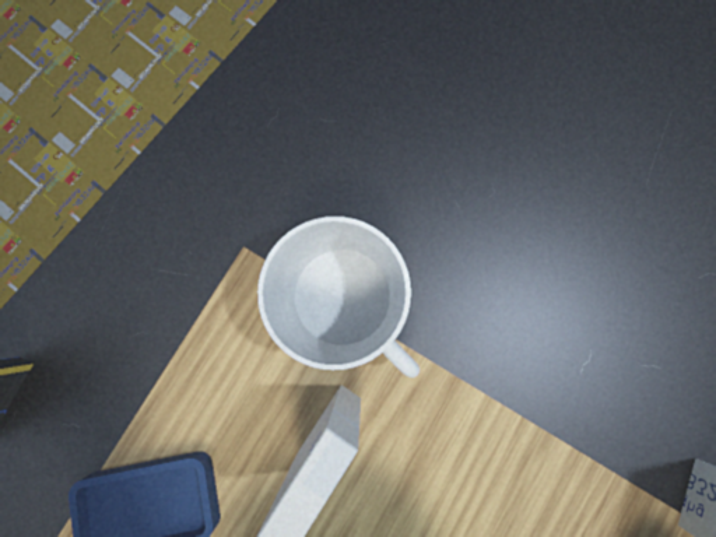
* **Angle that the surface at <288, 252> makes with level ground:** 88°
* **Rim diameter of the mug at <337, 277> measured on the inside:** 8 cm
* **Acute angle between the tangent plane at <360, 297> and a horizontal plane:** 0°
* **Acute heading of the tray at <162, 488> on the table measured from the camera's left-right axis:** 11°
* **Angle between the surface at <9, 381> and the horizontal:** 90°
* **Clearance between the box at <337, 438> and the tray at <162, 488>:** 6 cm
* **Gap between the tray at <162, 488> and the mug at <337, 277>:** 11 cm
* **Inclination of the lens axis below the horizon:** 83°
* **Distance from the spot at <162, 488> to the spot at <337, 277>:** 20 cm
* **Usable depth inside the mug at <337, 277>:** 7 cm
